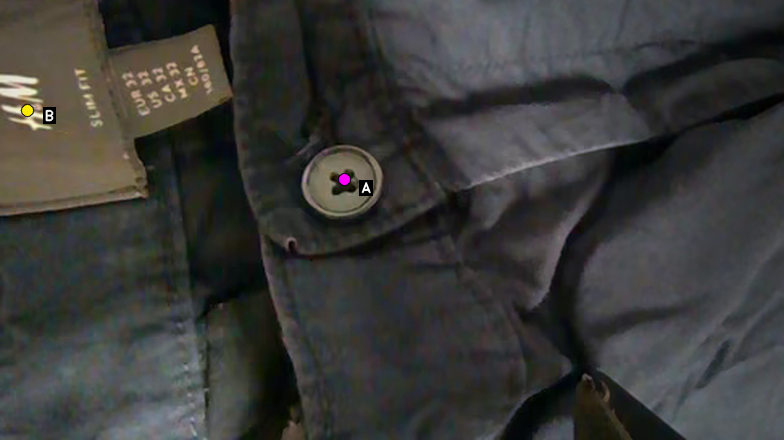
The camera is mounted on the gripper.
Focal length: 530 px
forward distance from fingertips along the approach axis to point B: 2 cm
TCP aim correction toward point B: Left 7 cm, then up 5 cm
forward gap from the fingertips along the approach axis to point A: 3 cm
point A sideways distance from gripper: Left 2 cm
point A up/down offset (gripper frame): Up 3 cm
